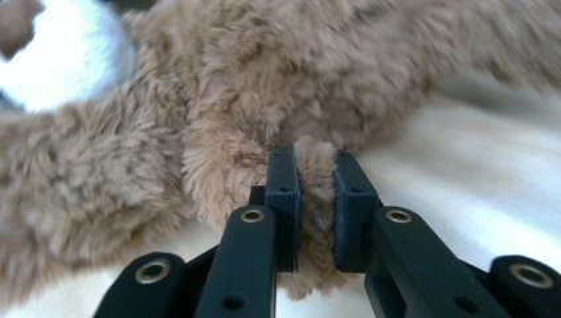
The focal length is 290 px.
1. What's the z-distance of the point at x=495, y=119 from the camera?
about 6.4 inches
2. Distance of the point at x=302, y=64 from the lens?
about 5.2 inches
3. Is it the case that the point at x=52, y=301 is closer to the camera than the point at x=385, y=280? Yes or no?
no
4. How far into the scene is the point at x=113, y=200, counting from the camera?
about 4.9 inches
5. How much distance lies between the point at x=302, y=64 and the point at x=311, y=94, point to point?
about 0.6 inches
